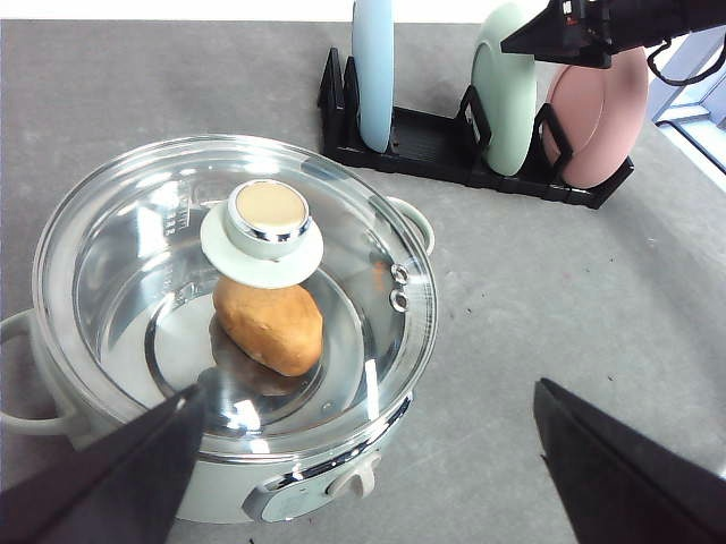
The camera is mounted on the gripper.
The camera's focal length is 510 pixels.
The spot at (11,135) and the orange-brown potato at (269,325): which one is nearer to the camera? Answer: The orange-brown potato at (269,325), it seems.
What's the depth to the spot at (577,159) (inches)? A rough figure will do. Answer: About 26 inches.
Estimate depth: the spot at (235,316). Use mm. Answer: It's 357 millimetres away.
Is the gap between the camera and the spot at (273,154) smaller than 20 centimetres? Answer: No.
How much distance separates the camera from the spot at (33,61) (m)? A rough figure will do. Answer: The camera is 0.58 metres from the spot at (33,61).
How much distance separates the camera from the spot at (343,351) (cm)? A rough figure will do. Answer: The spot at (343,351) sits about 42 centimetres away.
